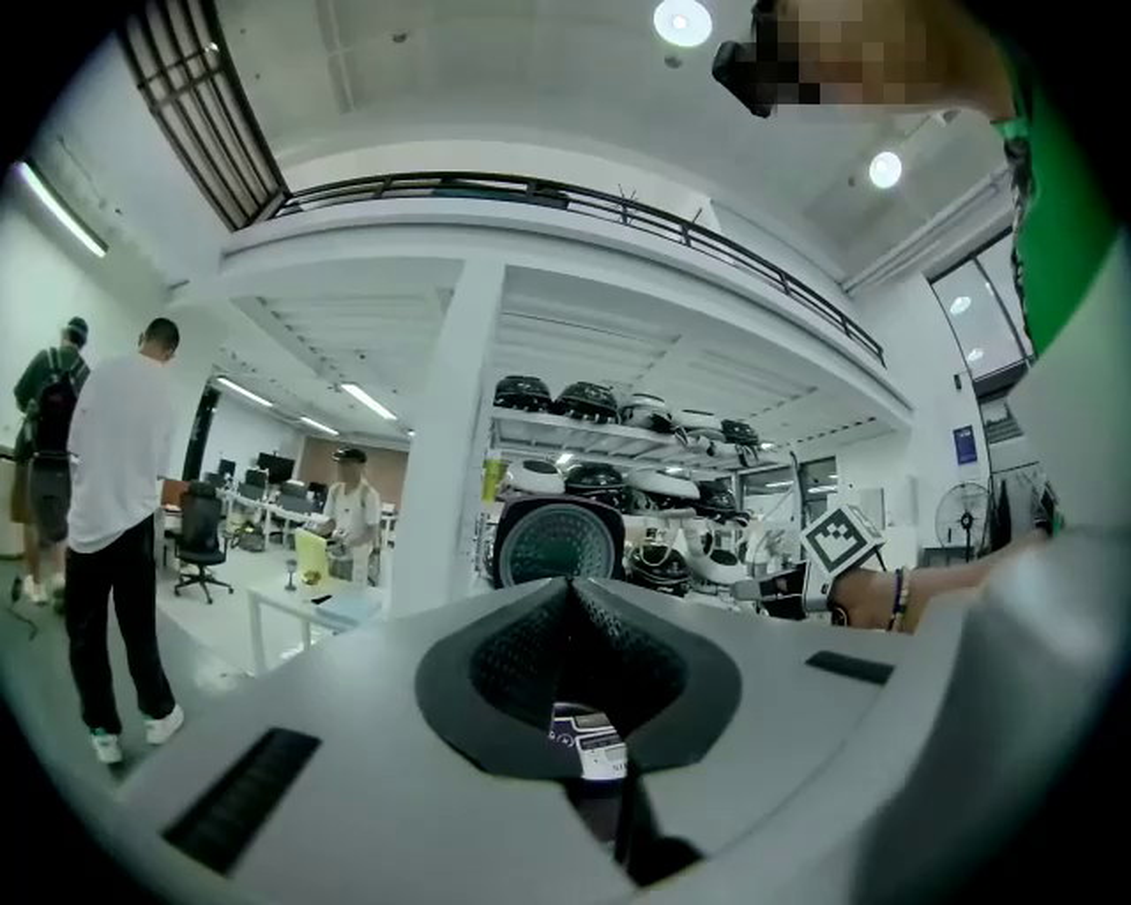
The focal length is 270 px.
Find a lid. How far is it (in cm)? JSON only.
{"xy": [555, 545], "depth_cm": 52.0}
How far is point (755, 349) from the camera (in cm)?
169.0
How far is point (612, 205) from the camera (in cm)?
187.3
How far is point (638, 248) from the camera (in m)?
1.349
